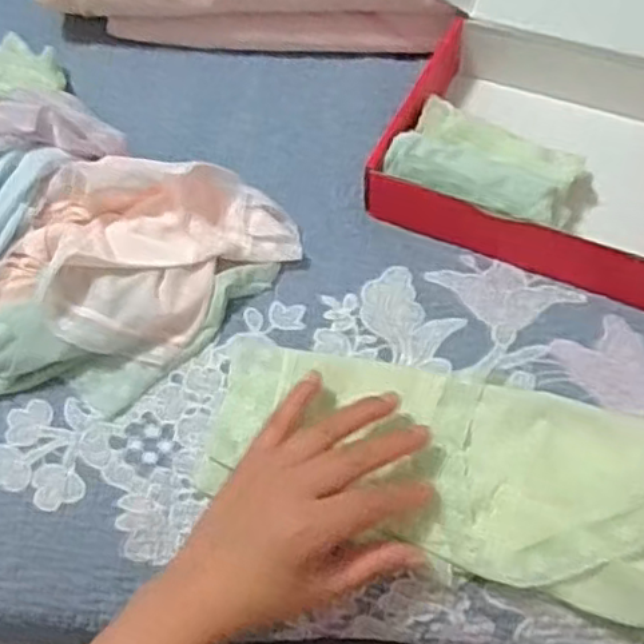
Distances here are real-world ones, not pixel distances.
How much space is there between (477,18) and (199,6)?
0.647 ft

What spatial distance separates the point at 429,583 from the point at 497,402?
0.107 metres

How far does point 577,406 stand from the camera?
1.530 feet

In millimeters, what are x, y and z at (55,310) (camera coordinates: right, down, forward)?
(-160, -7, 451)

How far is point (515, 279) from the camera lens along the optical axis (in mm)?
522

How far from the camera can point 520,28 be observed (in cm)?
57.4

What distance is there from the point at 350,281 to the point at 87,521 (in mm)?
223

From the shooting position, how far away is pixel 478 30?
0.583 meters

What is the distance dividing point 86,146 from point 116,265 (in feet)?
0.292

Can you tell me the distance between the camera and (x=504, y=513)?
44.0 cm

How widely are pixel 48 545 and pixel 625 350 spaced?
0.353 m

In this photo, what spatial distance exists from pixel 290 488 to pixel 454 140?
26.2 cm

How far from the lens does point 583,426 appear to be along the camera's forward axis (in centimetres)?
46.3

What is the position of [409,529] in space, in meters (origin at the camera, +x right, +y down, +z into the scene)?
(0.043, 0.111, 0.434)

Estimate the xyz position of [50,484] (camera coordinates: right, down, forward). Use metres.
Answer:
(-0.160, 0.095, 0.443)

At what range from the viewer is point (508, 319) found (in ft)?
1.662

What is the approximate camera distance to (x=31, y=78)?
56.3 cm

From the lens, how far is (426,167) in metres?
0.510
